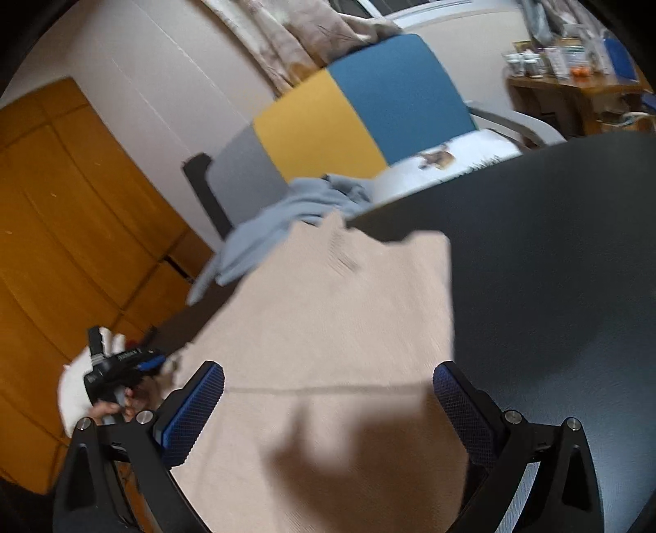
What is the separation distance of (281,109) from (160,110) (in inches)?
32.97

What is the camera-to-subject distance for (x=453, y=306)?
0.21 metres

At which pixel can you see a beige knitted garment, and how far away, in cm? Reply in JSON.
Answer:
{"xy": [340, 328], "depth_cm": 26.1}

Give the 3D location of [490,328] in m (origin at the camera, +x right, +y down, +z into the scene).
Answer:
(0.132, 0.033, 0.173)

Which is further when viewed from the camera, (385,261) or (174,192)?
(174,192)

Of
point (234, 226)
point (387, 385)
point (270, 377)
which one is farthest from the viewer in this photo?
point (234, 226)

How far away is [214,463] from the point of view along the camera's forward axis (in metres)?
0.22

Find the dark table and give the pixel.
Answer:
(554, 267)

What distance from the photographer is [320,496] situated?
0.477 feet

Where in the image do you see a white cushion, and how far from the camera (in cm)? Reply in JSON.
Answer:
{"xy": [451, 160], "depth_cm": 54.6}

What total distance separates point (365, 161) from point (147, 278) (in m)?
1.22

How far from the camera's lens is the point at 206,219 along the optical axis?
1.46 metres

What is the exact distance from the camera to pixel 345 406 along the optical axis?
0.638 ft

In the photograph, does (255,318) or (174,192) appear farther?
(174,192)

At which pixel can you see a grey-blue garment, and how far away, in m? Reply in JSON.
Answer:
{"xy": [287, 213], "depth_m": 0.808}

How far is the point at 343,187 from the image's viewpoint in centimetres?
82.0

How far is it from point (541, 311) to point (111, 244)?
1.56m

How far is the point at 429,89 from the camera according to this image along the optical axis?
0.62 meters

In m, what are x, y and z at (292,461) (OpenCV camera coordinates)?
(-0.030, 0.150, 0.182)

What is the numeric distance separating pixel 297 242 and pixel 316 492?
0.39 meters

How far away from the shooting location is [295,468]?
0.17 metres

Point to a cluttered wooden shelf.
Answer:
(574, 82)
